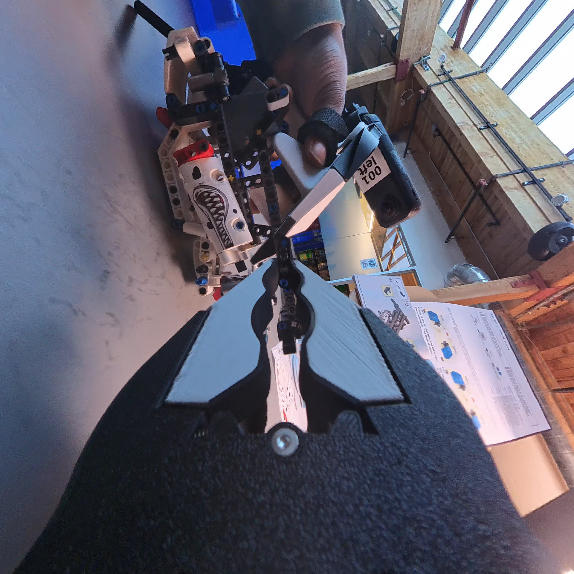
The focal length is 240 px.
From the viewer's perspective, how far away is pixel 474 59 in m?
4.45

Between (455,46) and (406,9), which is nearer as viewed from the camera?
(406,9)

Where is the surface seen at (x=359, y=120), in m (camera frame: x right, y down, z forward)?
(0.072, -0.165, 0.239)

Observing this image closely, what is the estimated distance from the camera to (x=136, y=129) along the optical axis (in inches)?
5.72

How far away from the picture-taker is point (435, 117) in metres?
4.40

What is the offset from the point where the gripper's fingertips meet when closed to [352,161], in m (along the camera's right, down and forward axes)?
(0.048, -0.079, 0.026)

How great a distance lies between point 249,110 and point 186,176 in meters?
0.06

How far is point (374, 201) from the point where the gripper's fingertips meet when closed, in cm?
17.0

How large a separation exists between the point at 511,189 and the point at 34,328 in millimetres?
4269

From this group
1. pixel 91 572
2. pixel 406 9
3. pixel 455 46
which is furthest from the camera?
pixel 455 46

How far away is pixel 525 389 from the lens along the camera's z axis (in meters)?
0.56

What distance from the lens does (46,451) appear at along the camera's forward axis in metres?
0.08

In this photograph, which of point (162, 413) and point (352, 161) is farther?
point (352, 161)

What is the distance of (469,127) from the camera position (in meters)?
3.60

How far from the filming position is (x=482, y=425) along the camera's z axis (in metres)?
0.45

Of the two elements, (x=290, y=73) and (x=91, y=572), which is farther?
(x=290, y=73)

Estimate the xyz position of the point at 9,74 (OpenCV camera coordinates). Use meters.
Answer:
(-0.097, -0.074, 0.084)

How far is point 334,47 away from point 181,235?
7.27 inches

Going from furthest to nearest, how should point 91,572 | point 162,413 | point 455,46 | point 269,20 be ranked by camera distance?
point 455,46, point 269,20, point 162,413, point 91,572

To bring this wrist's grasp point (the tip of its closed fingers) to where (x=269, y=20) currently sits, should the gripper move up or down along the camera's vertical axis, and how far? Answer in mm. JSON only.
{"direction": "up", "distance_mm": 188}

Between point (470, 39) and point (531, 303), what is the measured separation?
511.5cm

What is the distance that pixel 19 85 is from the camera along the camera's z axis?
0.09m

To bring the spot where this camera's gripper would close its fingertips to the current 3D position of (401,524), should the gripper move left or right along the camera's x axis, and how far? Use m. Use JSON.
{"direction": "right", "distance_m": 0.020}

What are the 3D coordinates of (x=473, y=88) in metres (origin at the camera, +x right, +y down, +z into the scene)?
(3.082, -3.289, 3.981)

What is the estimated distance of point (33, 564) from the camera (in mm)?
40

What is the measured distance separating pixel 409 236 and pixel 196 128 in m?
4.97

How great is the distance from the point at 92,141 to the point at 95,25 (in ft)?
0.24
